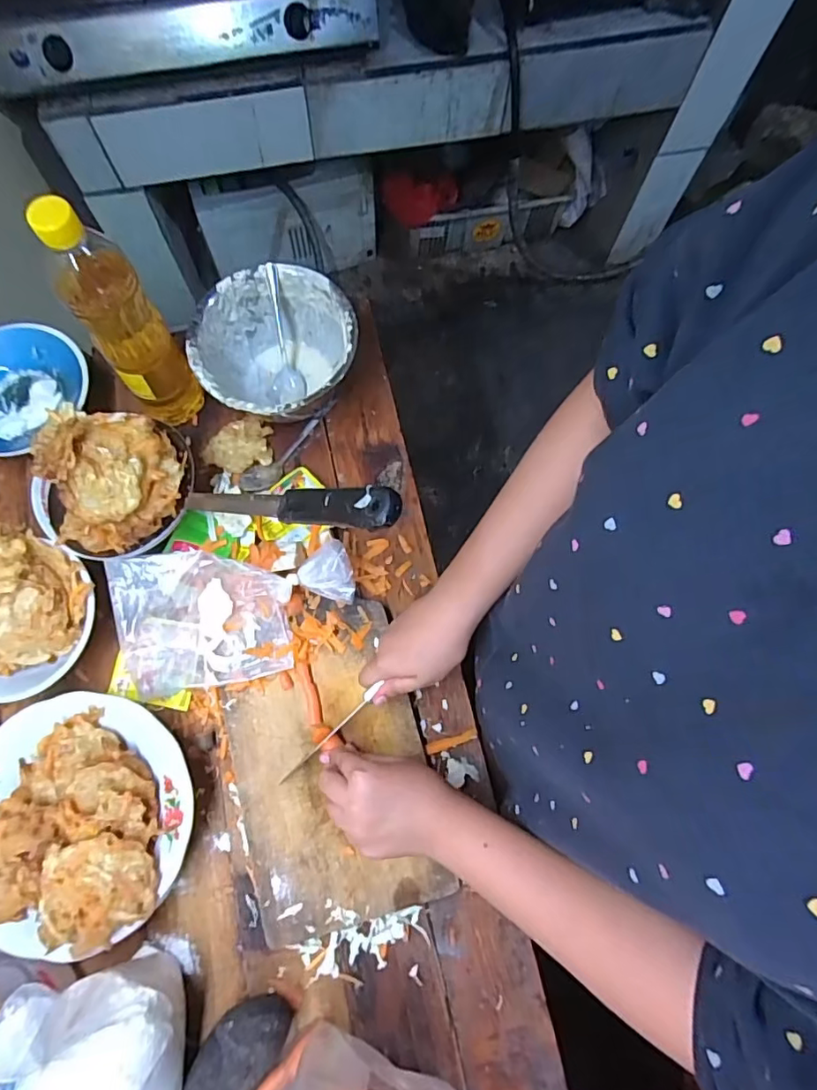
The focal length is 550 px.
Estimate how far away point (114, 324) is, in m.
0.483
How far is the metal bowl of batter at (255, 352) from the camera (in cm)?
60.9
